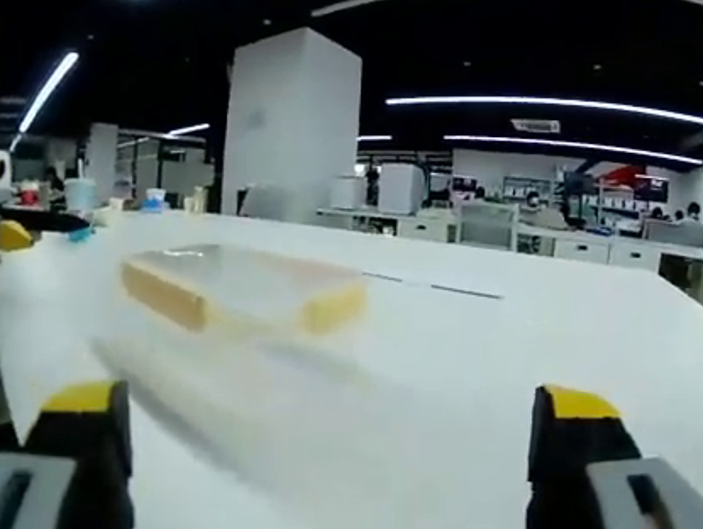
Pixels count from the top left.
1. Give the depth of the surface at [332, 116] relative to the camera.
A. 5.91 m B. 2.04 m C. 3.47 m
C. 3.47 m
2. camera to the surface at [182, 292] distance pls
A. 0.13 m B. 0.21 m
B. 0.21 m
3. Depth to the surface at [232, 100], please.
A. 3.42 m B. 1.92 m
A. 3.42 m
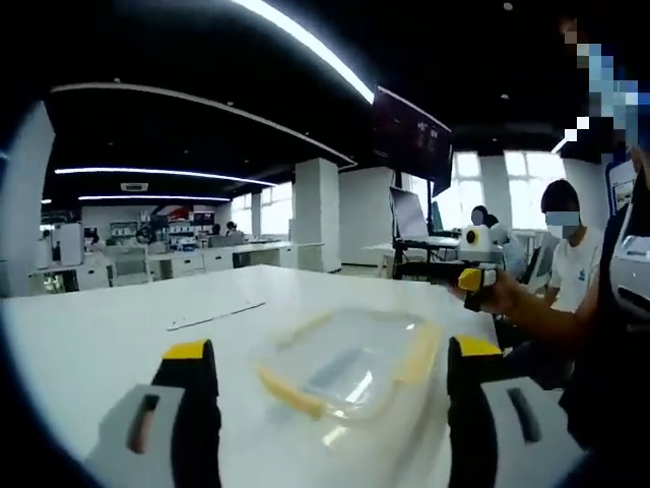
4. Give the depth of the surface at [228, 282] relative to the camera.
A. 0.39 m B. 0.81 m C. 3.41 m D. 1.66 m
B. 0.81 m
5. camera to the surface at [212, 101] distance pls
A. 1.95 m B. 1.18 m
A. 1.95 m
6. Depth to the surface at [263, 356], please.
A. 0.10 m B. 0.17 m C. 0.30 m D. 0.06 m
C. 0.30 m
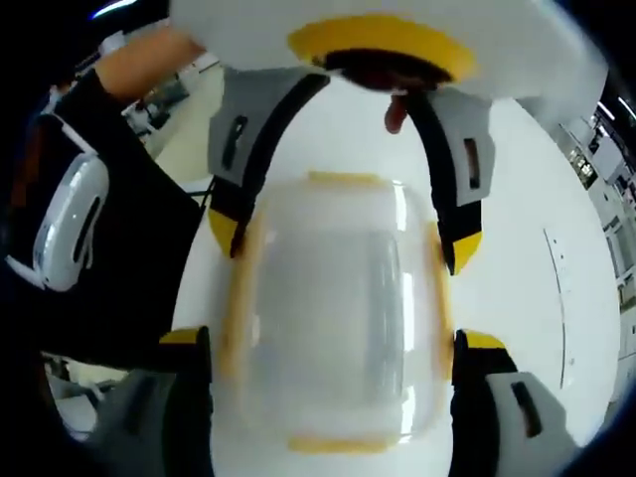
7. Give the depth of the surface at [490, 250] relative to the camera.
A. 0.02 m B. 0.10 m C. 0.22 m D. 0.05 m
C. 0.22 m
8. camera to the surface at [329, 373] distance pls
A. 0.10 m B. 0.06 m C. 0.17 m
C. 0.17 m
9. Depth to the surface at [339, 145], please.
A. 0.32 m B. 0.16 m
A. 0.32 m
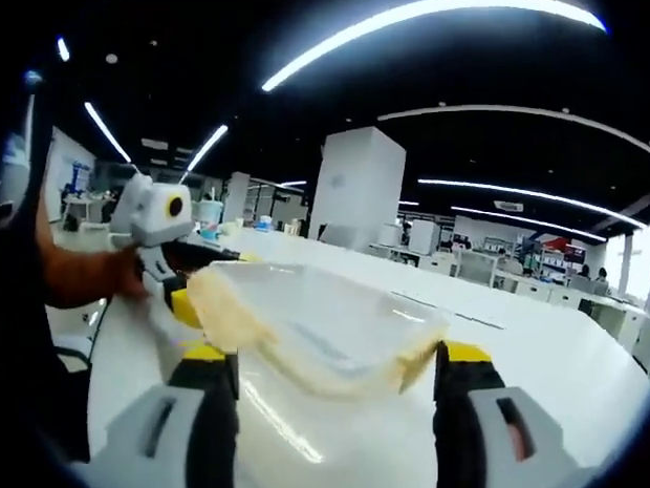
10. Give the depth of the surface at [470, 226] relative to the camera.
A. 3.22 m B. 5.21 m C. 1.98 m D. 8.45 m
B. 5.21 m
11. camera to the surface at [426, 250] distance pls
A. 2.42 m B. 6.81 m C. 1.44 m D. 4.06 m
A. 2.42 m
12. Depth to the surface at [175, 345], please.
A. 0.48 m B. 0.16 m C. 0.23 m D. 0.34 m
B. 0.16 m
